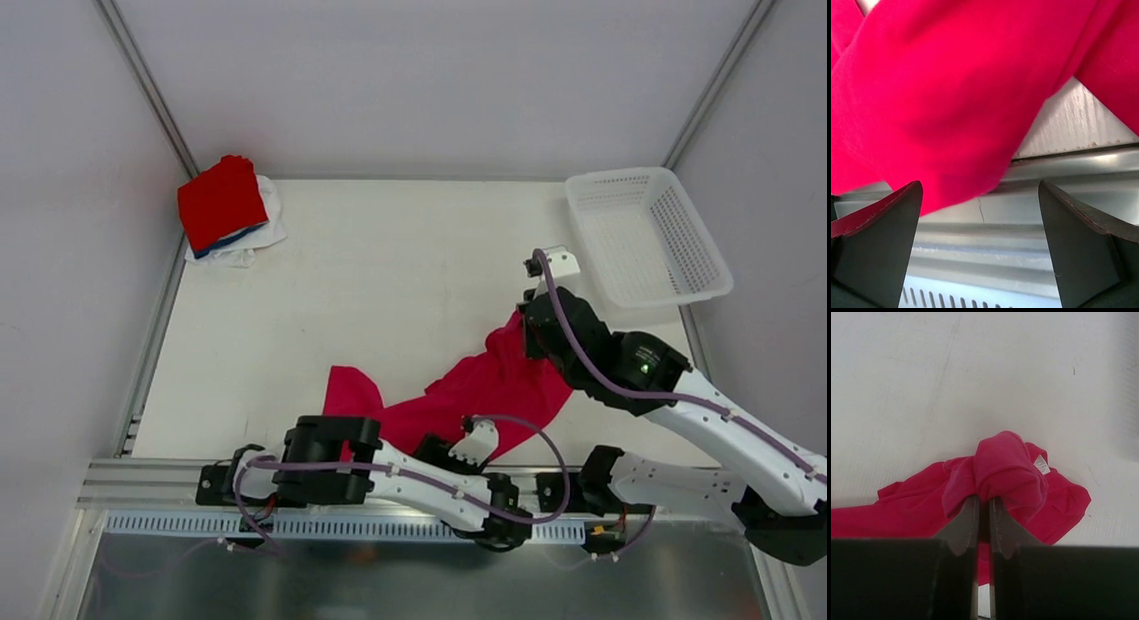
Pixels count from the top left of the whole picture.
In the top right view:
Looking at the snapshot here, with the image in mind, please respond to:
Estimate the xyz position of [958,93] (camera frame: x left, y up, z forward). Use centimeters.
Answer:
(1.5, 3.5, 14.4)

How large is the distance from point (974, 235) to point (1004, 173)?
58 millimetres

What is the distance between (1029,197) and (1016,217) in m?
0.02

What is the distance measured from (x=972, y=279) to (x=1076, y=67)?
0.539 feet

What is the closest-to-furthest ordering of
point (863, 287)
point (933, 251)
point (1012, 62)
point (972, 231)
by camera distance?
point (863, 287) → point (1012, 62) → point (972, 231) → point (933, 251)

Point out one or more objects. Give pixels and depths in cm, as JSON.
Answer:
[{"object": "metal rail", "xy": [1122, 192], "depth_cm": 13.4}]

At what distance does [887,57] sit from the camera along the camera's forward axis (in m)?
0.15

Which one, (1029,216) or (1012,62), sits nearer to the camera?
(1012,62)

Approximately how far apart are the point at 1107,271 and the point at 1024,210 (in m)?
0.09

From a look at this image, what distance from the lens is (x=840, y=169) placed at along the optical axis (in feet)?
0.74

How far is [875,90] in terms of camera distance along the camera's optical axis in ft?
0.53

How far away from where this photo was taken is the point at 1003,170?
0.521ft

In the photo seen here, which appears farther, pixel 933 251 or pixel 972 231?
pixel 933 251

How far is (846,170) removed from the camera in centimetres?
22.3

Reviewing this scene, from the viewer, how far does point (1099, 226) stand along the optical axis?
0.08 m

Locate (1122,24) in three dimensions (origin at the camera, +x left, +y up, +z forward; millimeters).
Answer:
(-65, 61, 120)

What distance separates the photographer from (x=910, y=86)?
0.15 metres

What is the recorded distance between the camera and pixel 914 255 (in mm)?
220
